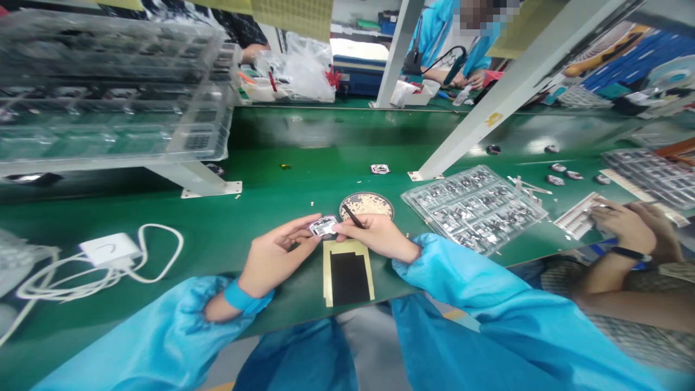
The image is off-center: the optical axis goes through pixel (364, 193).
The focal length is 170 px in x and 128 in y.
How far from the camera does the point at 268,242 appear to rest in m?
0.224

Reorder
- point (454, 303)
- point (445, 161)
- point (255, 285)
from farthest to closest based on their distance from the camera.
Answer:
point (445, 161), point (454, 303), point (255, 285)

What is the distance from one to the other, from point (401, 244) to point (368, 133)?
69.2cm

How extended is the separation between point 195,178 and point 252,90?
443 millimetres

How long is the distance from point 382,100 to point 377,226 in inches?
24.59

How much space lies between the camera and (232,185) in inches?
14.16

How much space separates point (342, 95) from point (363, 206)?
60.8cm

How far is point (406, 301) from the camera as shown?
0.317m

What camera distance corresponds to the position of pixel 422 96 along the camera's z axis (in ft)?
2.135

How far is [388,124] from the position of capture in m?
0.755

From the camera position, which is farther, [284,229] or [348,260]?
[348,260]

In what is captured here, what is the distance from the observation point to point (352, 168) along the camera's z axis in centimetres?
44.5

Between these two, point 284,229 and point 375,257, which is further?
point 375,257

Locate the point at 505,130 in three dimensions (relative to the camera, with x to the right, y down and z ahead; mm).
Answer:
(924, -551, 1108)

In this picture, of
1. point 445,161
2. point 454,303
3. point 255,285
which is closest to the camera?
point 255,285

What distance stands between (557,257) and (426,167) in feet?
2.432

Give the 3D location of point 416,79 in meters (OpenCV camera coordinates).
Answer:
(0.206, -0.610, 0.674)

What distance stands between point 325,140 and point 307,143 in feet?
0.257

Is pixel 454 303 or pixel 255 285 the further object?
pixel 454 303

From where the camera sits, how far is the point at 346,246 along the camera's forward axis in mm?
314

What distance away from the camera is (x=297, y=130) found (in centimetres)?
66.6

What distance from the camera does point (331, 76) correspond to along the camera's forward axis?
1.815 feet

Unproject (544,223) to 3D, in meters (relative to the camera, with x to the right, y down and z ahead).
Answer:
(0.474, 0.102, 0.446)
